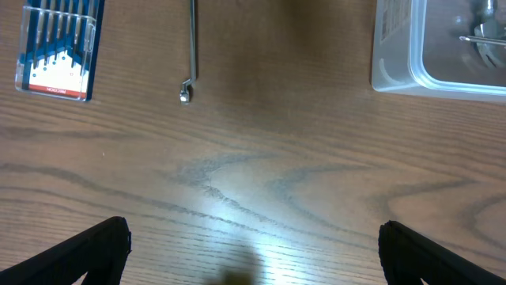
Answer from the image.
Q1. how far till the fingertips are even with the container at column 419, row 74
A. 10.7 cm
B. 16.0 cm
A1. A.

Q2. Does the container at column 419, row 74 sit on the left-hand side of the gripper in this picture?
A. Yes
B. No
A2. B.

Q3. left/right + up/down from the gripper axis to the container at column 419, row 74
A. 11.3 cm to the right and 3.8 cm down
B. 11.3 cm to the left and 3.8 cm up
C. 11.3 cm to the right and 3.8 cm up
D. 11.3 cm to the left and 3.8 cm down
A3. C.

